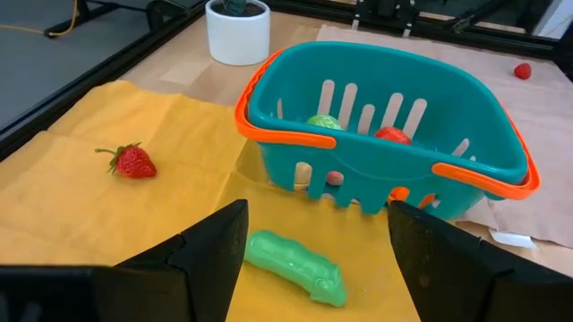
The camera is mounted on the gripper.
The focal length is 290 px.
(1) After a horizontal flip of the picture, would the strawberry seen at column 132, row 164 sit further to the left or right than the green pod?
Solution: right
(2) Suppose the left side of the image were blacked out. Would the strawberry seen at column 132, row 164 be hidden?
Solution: yes
